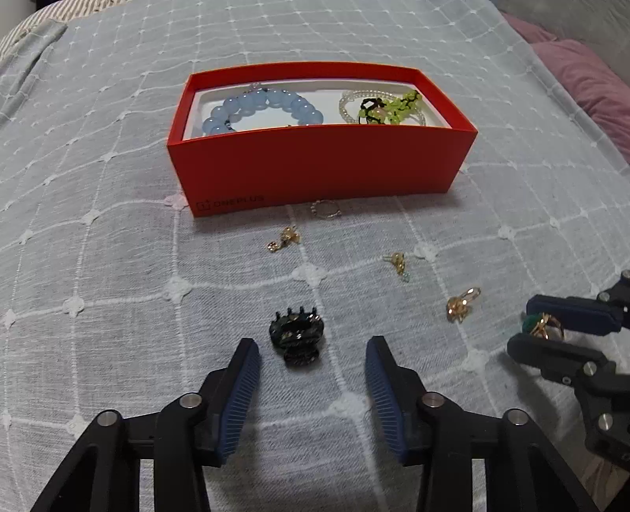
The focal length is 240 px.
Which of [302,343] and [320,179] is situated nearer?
[302,343]

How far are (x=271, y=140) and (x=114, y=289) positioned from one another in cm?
11.9

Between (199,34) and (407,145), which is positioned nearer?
(407,145)

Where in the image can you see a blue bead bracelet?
[262,110]

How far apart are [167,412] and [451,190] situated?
0.712 feet

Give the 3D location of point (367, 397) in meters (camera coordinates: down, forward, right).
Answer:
(0.059, 0.118, 0.023)

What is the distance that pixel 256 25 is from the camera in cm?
42.8

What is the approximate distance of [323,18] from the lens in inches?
17.84

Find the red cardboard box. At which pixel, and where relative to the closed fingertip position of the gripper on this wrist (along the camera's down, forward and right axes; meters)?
[323, 169], offset (-0.089, 0.026, 0.005)

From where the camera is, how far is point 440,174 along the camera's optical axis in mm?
175

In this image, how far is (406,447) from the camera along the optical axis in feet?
0.206

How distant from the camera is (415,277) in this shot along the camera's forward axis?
0.153 m

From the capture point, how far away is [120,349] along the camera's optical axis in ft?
0.387

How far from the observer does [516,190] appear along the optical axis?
0.199 m

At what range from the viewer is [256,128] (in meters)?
0.160

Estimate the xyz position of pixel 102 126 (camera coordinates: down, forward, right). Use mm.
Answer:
(-151, 223, -232)

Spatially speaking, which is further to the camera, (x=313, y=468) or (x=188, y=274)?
(x=188, y=274)

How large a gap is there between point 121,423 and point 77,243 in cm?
14.8

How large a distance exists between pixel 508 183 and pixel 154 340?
0.929ft
